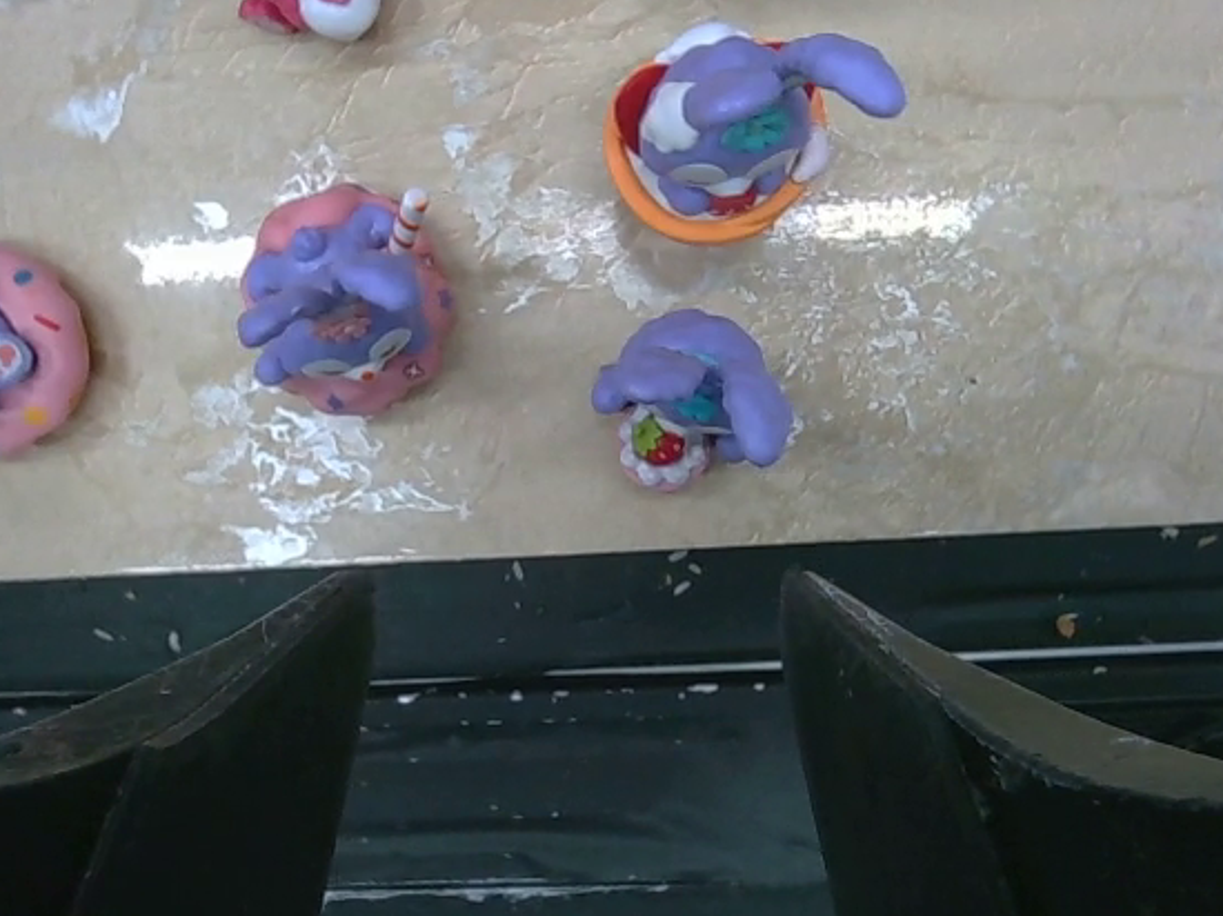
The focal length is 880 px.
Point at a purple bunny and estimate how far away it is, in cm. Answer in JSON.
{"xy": [728, 116], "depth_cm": 14.3}
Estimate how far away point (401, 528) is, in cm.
26.5
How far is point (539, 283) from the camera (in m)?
0.256
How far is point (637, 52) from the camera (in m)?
0.248
